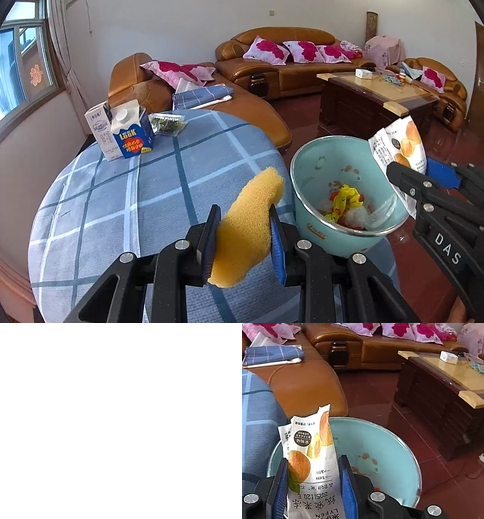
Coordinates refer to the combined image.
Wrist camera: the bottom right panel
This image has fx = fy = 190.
<question>What's the front-to-back distance from the snack packet at column 314, row 490 to point column 469, row 471, relative to the camera (inches)?</question>
<answer>39.5 in</answer>
<question>From this vantage point, how far off is point column 468, row 347 (inches)?</question>
<answer>116.2 in</answer>
<question>Calculate the distance from the snack packet at column 314, row 490 to point column 469, row 471. Answer in inches.</question>
<answer>50.7 in</answer>
<question>Give the depth of point column 405, row 440 relative to the camera. Answer in inches.</question>
<answer>50.2 in</answer>
<question>Which is nearest the camera out of point column 253, row 330 and point column 380, row 362?</question>
<answer>Point column 253, row 330</answer>
<question>What's the straight distance from point column 326, row 470 over to point column 380, row 362 (inches)?</question>
<answer>78.8 in</answer>
